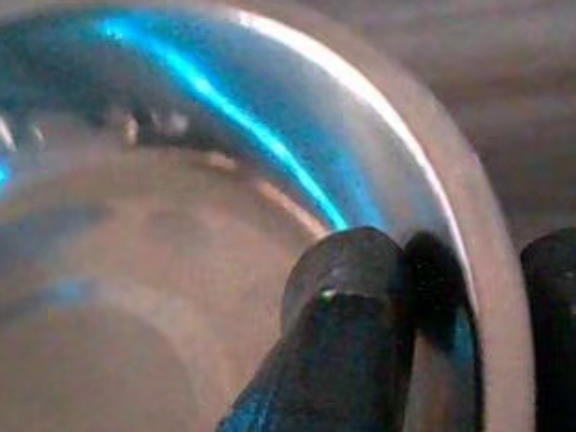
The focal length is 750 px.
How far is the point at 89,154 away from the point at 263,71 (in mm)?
47

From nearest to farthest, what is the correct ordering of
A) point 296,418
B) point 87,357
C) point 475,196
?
point 296,418 < point 475,196 < point 87,357

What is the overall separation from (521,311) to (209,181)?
0.080m

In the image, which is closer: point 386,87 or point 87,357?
point 386,87

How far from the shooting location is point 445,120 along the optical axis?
9.5cm

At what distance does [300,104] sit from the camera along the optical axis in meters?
0.117

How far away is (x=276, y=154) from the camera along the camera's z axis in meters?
0.130

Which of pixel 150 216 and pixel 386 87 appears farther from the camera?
pixel 150 216

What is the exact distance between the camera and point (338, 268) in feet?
0.279

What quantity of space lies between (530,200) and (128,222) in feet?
0.247

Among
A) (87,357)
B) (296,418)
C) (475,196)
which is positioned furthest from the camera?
(87,357)

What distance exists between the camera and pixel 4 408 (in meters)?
0.135

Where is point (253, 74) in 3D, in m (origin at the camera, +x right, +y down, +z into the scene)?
(-0.005, -0.023, 0.122)

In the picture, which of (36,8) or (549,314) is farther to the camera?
(36,8)

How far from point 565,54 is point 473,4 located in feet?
0.081

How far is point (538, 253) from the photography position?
86mm

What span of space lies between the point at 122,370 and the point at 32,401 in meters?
0.016

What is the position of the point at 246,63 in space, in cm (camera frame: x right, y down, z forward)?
(-0.6, -2.4, 12.1)

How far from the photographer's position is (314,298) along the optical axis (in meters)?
0.081

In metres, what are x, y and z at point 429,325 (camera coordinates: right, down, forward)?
(0.017, 0.014, 0.091)

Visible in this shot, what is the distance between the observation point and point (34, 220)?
152mm

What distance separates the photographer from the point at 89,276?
0.145m

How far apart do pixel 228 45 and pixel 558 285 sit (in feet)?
0.224
